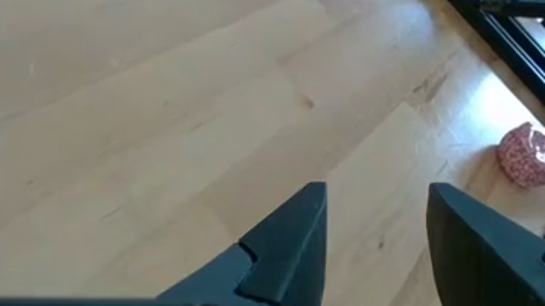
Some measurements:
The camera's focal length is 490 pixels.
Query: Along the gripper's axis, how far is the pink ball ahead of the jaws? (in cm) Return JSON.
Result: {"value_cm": 34.1}
